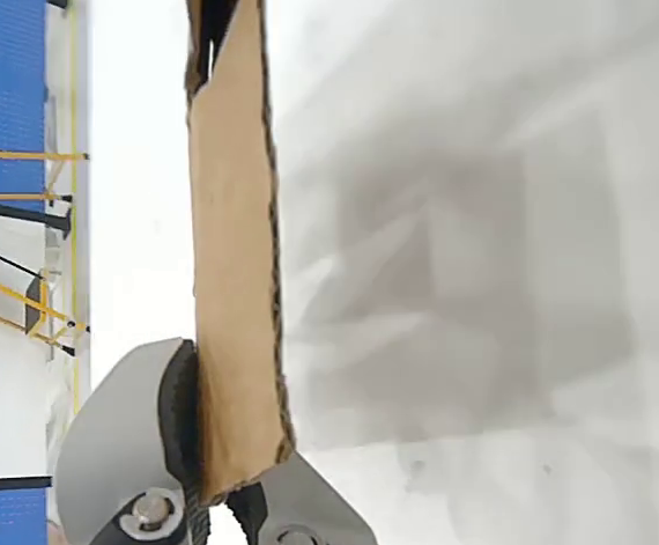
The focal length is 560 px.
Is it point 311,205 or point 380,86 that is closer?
point 380,86

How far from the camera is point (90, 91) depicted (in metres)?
0.537

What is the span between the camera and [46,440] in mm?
2472

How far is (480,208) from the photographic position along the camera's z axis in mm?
186

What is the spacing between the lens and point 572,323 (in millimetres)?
155

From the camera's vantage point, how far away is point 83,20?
3.129 metres

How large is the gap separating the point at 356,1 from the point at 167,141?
17.9 centimetres

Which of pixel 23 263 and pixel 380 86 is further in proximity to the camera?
pixel 23 263

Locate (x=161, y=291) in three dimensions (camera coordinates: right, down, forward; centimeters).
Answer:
(-11.2, 1.1, 36.7)

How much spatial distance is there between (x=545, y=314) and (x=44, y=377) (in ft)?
9.523

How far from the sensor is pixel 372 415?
0.202m

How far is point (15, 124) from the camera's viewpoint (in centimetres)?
306.6

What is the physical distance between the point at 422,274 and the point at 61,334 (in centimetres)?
290.8

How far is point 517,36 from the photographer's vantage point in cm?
18.8

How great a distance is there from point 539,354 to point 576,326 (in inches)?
0.47

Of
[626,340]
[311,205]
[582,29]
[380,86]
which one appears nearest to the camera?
[626,340]

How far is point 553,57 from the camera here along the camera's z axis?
6.99 inches

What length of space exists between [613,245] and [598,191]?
1.5cm

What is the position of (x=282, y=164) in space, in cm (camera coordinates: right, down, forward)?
(-2.2, -4.9, 27.6)

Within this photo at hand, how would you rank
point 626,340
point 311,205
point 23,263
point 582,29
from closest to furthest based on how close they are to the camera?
point 626,340 < point 582,29 < point 311,205 < point 23,263

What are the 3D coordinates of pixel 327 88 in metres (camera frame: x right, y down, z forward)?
(-0.002, -0.076, 0.256)

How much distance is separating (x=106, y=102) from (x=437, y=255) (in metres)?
0.405
